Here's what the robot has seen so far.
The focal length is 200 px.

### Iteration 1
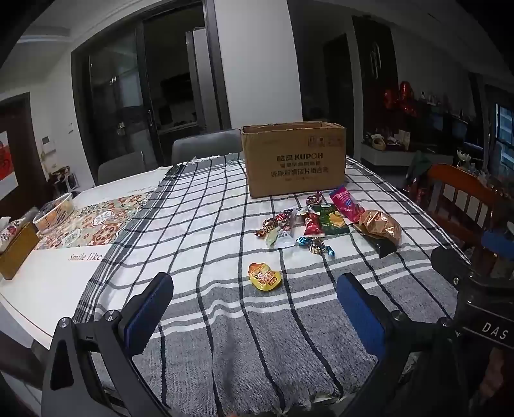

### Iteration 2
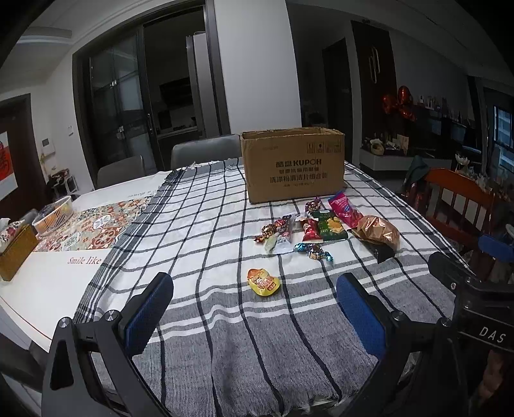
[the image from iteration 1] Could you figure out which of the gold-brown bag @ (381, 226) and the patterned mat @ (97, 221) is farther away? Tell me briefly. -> The patterned mat, by depth.
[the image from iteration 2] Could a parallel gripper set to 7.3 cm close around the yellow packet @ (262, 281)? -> yep
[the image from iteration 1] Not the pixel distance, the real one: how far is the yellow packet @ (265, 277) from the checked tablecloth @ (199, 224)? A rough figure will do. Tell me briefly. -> ~21 cm
